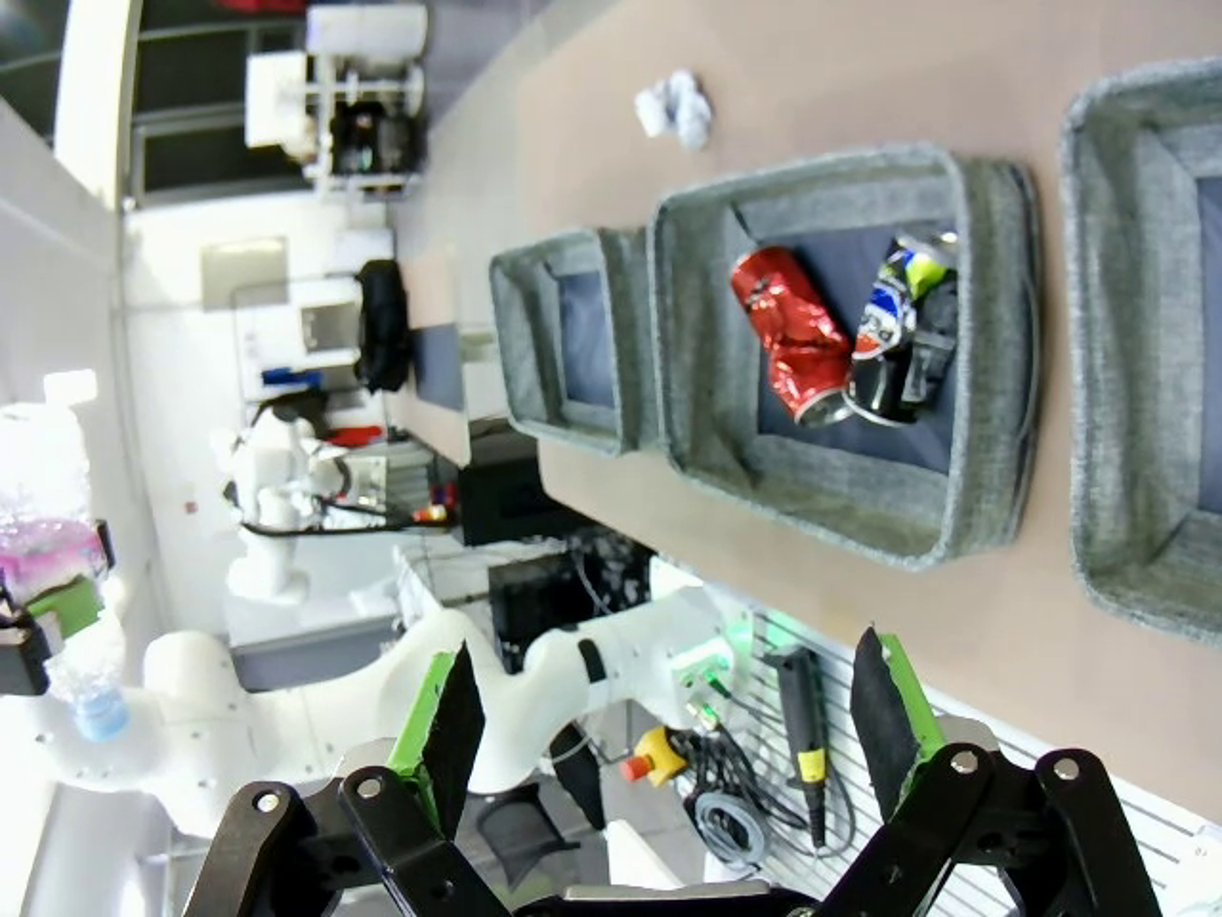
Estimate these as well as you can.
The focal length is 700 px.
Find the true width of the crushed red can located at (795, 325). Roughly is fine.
0.05 meters
